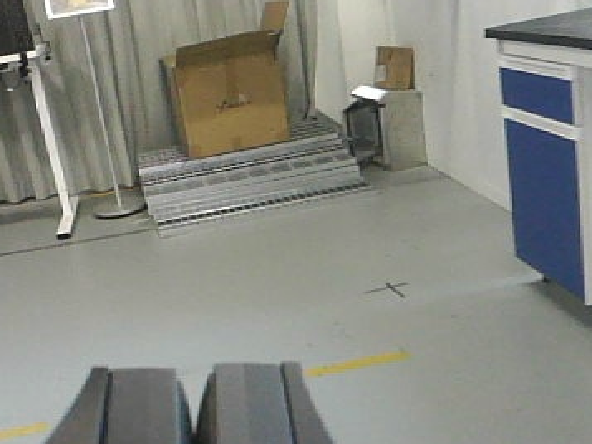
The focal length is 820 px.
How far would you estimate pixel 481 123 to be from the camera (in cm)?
333.2

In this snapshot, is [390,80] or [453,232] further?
[390,80]

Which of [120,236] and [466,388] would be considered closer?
[466,388]

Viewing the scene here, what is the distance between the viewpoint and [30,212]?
414.0 cm

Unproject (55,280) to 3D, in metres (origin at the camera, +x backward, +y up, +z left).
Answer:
(-3.099, -0.231, 0.933)

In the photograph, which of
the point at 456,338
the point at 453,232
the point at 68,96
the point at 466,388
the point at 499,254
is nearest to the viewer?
the point at 466,388

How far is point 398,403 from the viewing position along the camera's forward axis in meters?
1.982

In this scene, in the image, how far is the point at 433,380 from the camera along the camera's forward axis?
2070 millimetres

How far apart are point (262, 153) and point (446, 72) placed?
35.62 inches

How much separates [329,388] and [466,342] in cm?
41.1

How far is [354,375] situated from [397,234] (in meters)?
1.074

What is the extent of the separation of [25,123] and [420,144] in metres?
2.019

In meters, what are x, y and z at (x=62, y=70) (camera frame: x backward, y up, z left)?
(-4.153, 0.794, 1.216)

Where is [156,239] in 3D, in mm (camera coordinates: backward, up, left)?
(-3464, -76, 596)

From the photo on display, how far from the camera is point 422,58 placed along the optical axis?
3.864 m

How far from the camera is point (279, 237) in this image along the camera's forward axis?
3262 millimetres

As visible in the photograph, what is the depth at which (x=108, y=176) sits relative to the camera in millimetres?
4357

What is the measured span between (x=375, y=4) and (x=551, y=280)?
7.332 feet

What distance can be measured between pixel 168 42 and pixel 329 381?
269.1 cm

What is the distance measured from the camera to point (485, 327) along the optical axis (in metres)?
2.322

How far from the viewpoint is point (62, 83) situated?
13.686ft

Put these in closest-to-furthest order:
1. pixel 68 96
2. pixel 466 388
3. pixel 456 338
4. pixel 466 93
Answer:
pixel 466 388 → pixel 456 338 → pixel 466 93 → pixel 68 96

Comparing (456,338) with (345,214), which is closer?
(456,338)
